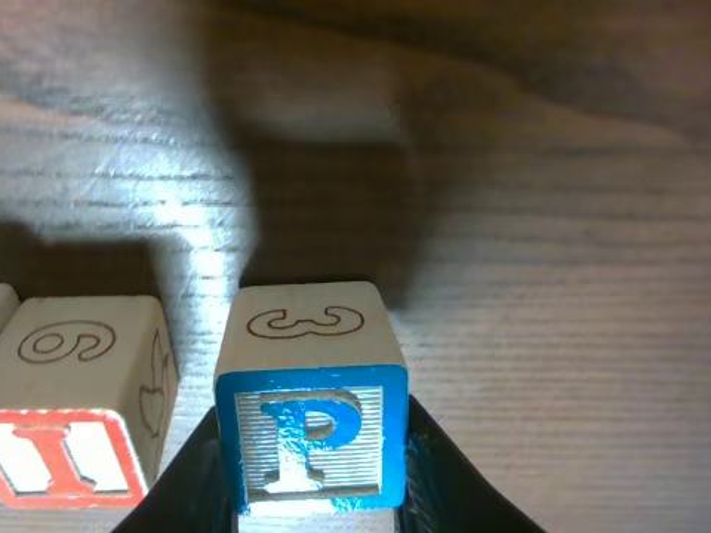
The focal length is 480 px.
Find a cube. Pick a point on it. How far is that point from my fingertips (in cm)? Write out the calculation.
Where the fingertips would meet: pixel (299, 441), depth ≈ 9.5 cm
Cube: pixel (310, 387), depth ≈ 7.6 cm
Forward = object depth - fingertip depth = 7.6 - 9.5 = -1.9 cm
Right of the fingertips ≈ 0.2 cm
Down from the fingertips ≈ -1.6 cm
Distance = √(forward² + right² + down²) = √((-1.9)² + 0.2² + (-1.6)²) = 2.5 cm
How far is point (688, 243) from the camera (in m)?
0.10
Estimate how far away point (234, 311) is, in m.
0.09
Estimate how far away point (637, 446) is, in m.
0.14
